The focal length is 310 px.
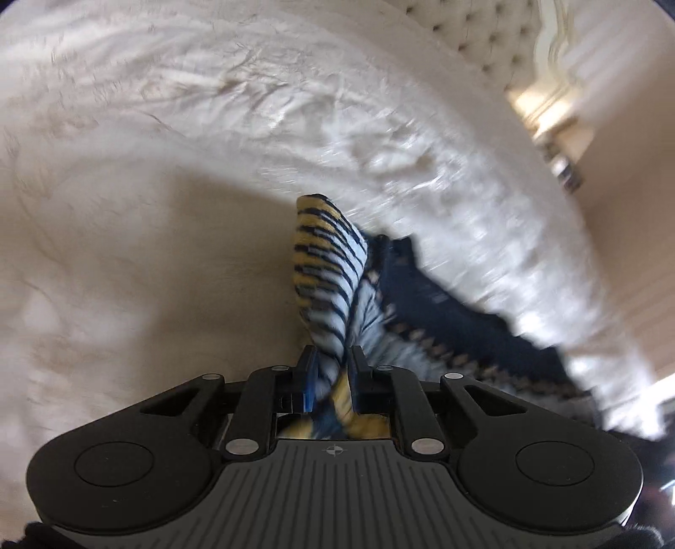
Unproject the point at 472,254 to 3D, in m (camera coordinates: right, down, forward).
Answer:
(0.187, -0.039, 0.409)

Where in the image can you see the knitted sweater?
(333, 295)

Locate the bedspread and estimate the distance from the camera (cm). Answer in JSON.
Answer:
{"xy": [168, 148], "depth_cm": 22.5}

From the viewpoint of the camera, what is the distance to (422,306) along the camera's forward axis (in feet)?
0.892

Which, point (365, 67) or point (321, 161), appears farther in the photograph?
point (365, 67)

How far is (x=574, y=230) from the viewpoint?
85.5 cm

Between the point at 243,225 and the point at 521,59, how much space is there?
63.75 inches

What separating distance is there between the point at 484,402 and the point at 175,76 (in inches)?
15.69

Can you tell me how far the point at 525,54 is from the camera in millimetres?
1008

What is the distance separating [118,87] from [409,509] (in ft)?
1.250

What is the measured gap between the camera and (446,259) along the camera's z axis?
372 millimetres

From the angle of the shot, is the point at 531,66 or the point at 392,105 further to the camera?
the point at 531,66

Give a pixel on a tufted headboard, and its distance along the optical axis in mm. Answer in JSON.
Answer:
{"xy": [484, 38], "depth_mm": 999}

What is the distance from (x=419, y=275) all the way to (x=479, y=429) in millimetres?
238

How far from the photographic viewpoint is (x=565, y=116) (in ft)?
4.067

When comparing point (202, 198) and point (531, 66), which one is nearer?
point (202, 198)

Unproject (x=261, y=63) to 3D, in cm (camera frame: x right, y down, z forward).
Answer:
(-11.1, -32.0, 37.0)

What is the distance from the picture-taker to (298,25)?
0.520 metres

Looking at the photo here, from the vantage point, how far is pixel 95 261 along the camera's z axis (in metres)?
0.169

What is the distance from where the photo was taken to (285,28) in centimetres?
48.3
